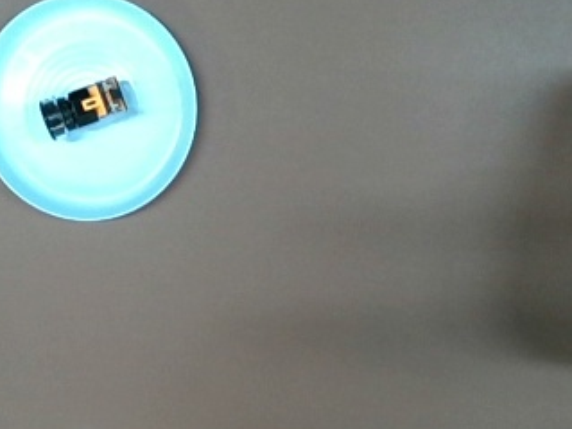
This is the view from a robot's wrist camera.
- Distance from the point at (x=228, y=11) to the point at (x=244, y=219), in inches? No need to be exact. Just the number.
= 7
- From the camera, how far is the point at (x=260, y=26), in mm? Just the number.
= 592
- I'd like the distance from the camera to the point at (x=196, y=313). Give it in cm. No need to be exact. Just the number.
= 61
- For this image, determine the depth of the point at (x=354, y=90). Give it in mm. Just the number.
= 607
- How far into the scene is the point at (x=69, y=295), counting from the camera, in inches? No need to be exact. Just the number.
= 24
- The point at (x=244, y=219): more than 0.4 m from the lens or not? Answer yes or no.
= Yes
